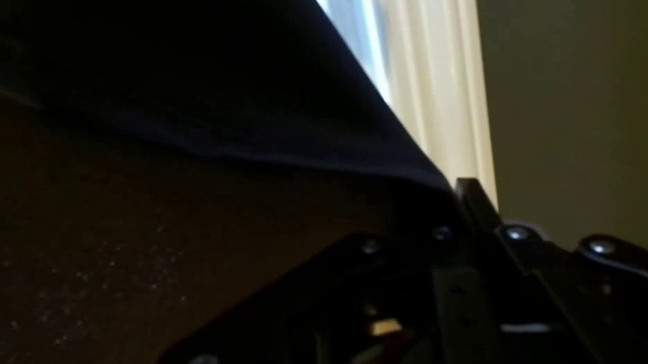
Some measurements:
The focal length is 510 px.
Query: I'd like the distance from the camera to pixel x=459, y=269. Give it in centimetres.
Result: 10.3
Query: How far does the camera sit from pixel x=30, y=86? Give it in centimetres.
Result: 19.0
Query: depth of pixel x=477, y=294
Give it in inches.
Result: 3.8
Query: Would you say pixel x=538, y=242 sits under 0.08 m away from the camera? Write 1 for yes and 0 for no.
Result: 0
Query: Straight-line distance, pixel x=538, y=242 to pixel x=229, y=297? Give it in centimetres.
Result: 12.7
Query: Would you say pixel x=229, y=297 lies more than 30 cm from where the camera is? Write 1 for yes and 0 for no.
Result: 0
